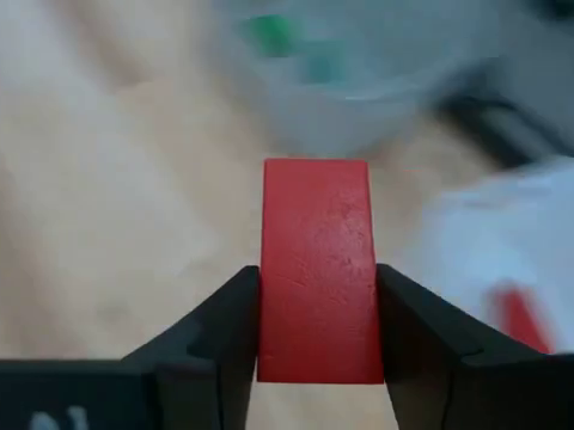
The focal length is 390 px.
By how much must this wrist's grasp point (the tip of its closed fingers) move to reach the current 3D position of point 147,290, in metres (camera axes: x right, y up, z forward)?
(-0.090, -0.027, 0.117)

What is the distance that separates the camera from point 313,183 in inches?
4.21

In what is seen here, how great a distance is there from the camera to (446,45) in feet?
0.986

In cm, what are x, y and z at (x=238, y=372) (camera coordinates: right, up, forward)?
(-0.9, -3.1, 7.4)

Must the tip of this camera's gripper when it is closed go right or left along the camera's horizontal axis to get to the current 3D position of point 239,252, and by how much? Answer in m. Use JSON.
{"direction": "left", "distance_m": 0.037}

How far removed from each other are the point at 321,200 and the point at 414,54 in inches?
10.86

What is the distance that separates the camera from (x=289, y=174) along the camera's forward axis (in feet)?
0.351

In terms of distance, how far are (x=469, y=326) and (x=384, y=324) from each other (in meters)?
0.021

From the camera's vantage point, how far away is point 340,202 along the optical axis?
106 millimetres

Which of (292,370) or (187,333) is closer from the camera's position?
(187,333)

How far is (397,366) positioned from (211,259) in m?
0.178

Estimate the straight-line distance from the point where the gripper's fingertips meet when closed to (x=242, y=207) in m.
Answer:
0.162

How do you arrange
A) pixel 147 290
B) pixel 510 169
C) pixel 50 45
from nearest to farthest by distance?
pixel 147 290, pixel 50 45, pixel 510 169

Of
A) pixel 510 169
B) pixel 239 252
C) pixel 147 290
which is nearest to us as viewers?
pixel 147 290

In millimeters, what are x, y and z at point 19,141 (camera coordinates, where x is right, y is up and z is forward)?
(-184, 51, 255)

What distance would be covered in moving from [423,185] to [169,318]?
21.1 centimetres

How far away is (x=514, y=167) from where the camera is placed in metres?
0.330

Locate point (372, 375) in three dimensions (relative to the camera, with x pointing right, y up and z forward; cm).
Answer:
(2.0, -3.7, 8.8)

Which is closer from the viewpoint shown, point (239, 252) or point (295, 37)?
point (239, 252)

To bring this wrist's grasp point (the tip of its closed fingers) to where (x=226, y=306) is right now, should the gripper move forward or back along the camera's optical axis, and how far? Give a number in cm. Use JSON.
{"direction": "back", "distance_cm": 3.3}

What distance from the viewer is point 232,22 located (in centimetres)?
30.3

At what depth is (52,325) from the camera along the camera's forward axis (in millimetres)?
207

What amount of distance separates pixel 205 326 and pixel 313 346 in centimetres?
3.3

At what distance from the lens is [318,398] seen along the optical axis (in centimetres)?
21.7

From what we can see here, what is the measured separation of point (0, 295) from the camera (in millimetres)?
209

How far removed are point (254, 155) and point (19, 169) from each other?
6.24 inches

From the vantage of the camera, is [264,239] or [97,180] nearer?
[264,239]
